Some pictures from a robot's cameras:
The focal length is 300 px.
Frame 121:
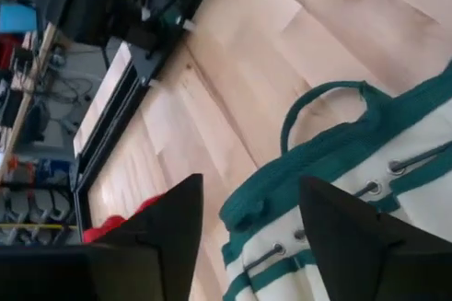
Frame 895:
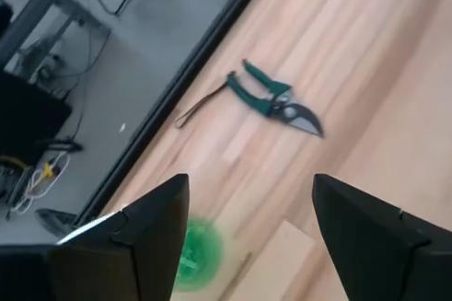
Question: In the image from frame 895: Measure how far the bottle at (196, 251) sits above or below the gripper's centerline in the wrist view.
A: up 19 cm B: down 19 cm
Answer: B

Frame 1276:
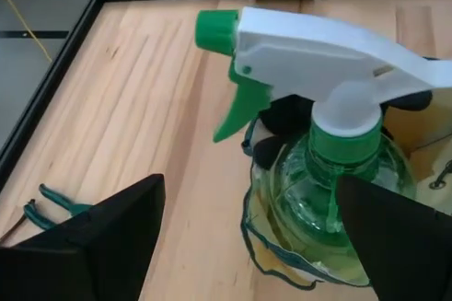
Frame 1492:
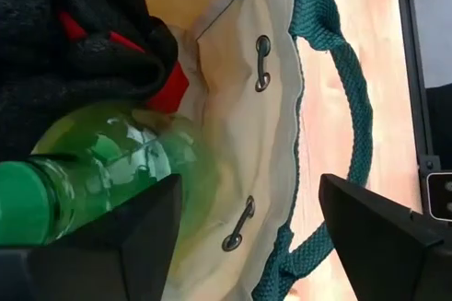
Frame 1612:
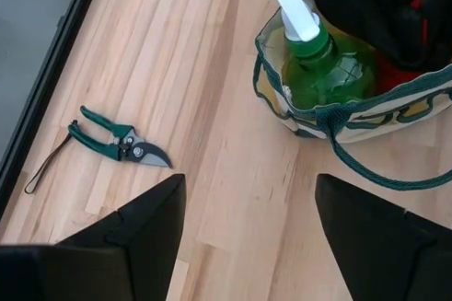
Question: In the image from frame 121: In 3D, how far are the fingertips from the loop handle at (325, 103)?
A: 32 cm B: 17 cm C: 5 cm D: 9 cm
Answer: B

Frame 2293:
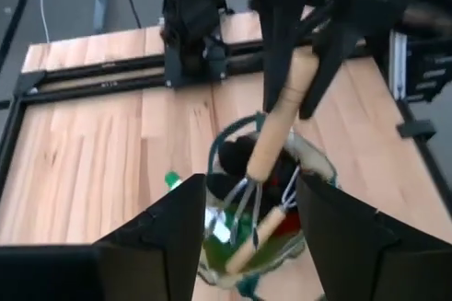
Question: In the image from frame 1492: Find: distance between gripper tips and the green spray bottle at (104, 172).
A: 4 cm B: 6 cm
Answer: B

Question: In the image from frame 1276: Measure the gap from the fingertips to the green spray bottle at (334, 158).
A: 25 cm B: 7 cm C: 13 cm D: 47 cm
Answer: B

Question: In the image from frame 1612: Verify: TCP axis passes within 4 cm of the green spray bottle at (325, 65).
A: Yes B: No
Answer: B

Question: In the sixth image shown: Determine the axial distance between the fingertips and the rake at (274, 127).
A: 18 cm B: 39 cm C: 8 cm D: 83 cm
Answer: C

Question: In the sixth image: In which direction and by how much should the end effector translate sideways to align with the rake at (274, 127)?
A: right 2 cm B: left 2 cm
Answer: A

